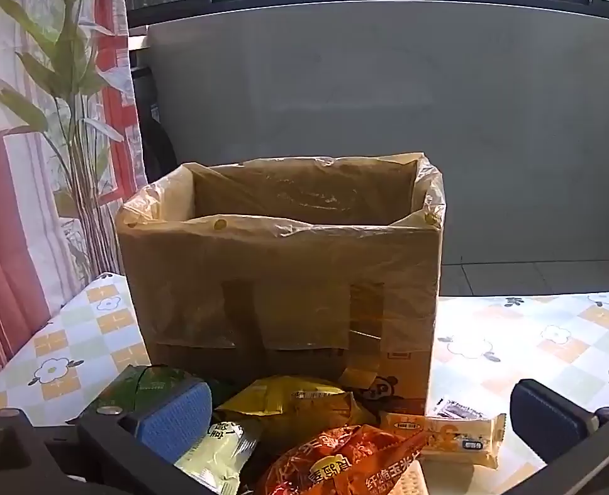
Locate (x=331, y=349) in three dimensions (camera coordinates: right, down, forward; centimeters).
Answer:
(2.3, 9.1, 41.2)

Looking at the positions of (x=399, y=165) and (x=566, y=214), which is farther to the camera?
(x=566, y=214)

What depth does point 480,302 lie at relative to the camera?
0.641 m

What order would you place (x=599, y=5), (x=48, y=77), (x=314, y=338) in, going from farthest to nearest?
1. (x=599, y=5)
2. (x=48, y=77)
3. (x=314, y=338)

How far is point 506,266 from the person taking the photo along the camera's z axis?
1684mm

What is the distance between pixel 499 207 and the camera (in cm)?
162.0

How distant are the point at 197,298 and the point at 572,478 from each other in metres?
0.385

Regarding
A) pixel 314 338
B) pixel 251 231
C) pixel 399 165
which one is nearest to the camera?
pixel 251 231

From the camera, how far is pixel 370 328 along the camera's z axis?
15.64 inches

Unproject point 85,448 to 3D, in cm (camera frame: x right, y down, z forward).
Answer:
(-4.3, 3.8, 7.8)

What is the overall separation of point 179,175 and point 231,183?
2.59 inches

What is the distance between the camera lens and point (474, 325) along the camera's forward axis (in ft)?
1.932

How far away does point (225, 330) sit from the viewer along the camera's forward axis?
0.424 meters

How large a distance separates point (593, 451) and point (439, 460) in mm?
372

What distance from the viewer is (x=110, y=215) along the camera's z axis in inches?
35.08

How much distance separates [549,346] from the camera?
0.524 meters

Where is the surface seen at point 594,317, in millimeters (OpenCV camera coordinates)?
(406, 97, 567)

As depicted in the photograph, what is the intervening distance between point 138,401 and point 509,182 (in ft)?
5.061

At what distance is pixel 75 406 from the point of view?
0.497 meters

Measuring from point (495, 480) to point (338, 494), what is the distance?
173 millimetres

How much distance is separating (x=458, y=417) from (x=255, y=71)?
136.2 cm

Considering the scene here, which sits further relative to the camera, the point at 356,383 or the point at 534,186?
the point at 534,186
